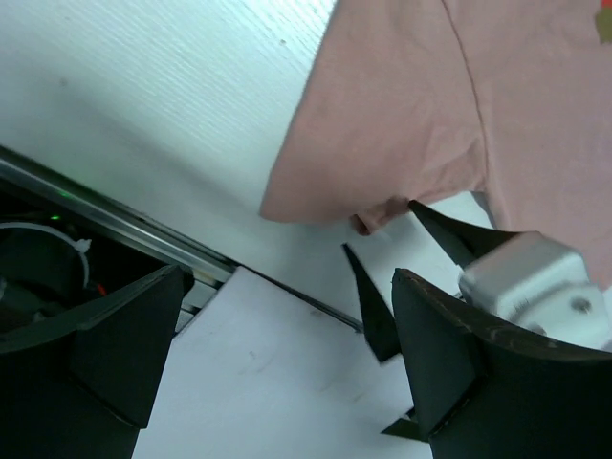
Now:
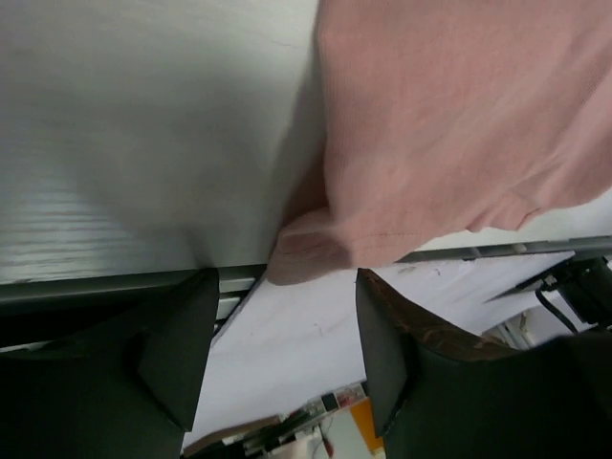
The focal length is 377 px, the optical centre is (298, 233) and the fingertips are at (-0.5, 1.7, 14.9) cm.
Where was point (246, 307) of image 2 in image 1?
[214, 302]
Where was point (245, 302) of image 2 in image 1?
[215, 296]
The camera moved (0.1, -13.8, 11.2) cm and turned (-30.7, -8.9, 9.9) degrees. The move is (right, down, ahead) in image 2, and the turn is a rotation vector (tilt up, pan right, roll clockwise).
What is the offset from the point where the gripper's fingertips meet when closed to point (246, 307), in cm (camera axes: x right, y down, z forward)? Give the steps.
In image 1: (214, 302)
Lens distortion: small
With the camera's turn undone = (214, 302) rotated by (30.7, 8.9, -9.9) degrees = (268, 104)
Disparity in y = 104 - 307 = -203 px
Pixels from centre = 104 - 233 = -129 px
Depth = (focal length · move down - pixels from centre · move ahead) / disparity = (377 · (-13.8) - (-129) · 11.2) / (-203) = (-5202.6 - (-1444.8)) / (-203) = -3757.8 / (-203) = 18.5 cm
Right of the camera = (x - centre x) · depth / focal length = (246 - 298) · 18.5 / 377 = -2.6 cm
Down from the camera = (y - centre y) · depth / focal length = (307 - 233) · 18.5 / 377 = 3.6 cm
Offset = (right, down, depth) - fingertips = (-2.6, 3.6, 18.5) - (-0.5, 1.7, 14.9) = (-2.1, 1.9, 3.6) cm
Between the fingers? no
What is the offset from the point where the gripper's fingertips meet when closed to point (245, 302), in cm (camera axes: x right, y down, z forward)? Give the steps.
In image 1: (215, 296)
Lens distortion: small
With the camera's turn undone = (215, 296) rotated by (30.7, 8.9, -9.9) degrees = (268, 97)
Disparity in y = 97 - 302 = -205 px
Pixels from centre = 97 - 233 = -136 px
Depth = (focal length · move down - pixels from centre · move ahead) / disparity = (377 · (-13.8) - (-136) · 11.2) / (-205) = (-5202.6 - (-1523.2)) / (-205) = -3679.4 / (-205) = 17.9 cm
Right of the camera = (x - centre x) · depth / focal length = (245 - 298) · 17.9 / 377 = -2.5 cm
Down from the camera = (y - centre y) · depth / focal length = (302 - 233) · 17.9 / 377 = 3.3 cm
Offset = (right, down, depth) - fingertips = (-2.5, 3.3, 17.9) - (-0.5, 1.7, 14.9) = (-2.0, 1.6, 3.0) cm
Between the fingers? no
